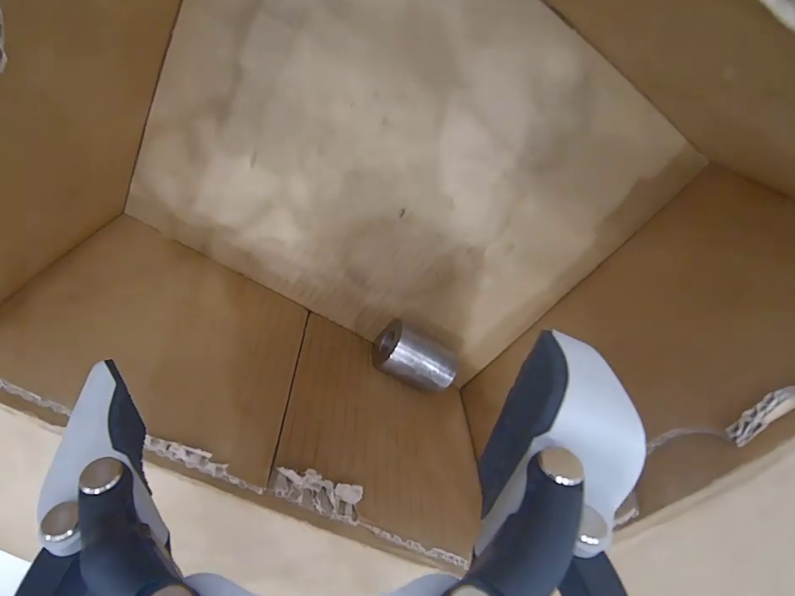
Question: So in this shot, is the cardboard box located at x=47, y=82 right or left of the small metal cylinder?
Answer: Left

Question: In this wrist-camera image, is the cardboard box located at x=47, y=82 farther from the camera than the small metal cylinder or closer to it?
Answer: Closer

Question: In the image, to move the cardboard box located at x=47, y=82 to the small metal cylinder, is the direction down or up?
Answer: Down

